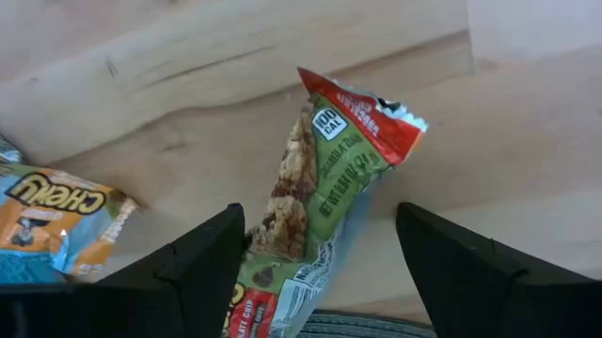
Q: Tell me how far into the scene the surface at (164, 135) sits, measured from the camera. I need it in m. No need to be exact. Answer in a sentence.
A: The z-distance from the camera to the surface at (164, 135) is 0.12 metres.
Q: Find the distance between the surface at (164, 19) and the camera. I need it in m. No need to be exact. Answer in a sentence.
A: In camera coordinates, the surface at (164, 19) has a depth of 0.10 metres.
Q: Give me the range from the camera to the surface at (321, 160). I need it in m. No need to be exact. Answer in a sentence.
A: The photo places the surface at (321, 160) at a depth of 0.08 metres.
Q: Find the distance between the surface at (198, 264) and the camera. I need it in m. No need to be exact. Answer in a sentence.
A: The estimated depth of the surface at (198, 264) from the camera is 0.07 metres.
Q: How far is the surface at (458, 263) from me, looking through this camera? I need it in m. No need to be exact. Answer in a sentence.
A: The camera sees the surface at (458, 263) at a depth of 0.07 metres.
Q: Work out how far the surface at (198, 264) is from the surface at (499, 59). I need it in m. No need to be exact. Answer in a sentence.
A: The surface at (499, 59) lies at a distance from the surface at (198, 264) of about 0.10 metres.
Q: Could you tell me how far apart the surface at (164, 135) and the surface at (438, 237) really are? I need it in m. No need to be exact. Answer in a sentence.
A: The surface at (164, 135) and the surface at (438, 237) sit about 0.10 metres from each other.
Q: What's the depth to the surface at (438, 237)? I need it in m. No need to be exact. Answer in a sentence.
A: From the lens, the surface at (438, 237) is about 0.08 metres away.
